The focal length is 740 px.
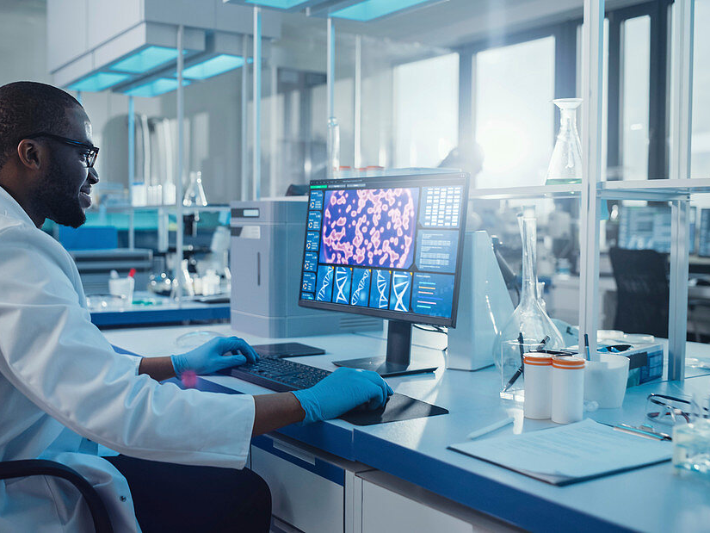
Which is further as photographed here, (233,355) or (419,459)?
(233,355)

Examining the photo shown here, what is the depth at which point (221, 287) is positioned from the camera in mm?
3633

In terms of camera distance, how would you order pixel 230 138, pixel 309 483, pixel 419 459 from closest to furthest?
pixel 419 459 < pixel 309 483 < pixel 230 138

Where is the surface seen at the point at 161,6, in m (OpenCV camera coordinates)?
(-0.86, -1.15, 3.23)

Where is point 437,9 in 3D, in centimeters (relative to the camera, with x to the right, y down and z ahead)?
(65, -204, 584)

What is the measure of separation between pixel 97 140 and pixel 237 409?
16.6 feet

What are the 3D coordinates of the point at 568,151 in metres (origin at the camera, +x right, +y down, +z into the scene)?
(0.47, -0.25, 1.62)

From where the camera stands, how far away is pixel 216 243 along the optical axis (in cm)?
362

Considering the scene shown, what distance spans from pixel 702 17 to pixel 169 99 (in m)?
4.07

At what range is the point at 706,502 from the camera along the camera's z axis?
88cm

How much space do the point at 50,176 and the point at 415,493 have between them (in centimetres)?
87

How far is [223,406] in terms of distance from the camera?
45.3 inches

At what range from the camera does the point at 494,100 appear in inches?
242

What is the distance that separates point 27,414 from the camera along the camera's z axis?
1177mm

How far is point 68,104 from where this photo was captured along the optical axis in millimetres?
1368

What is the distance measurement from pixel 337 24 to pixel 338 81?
0.77 meters

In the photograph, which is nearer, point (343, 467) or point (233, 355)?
point (343, 467)

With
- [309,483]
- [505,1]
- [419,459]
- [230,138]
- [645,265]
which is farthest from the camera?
[230,138]

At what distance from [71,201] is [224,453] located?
1.99 ft

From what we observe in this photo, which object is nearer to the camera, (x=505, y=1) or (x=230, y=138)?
(x=505, y=1)

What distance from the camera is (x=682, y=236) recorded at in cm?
163

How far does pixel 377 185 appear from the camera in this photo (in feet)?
5.51

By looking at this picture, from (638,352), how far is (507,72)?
4.94 m
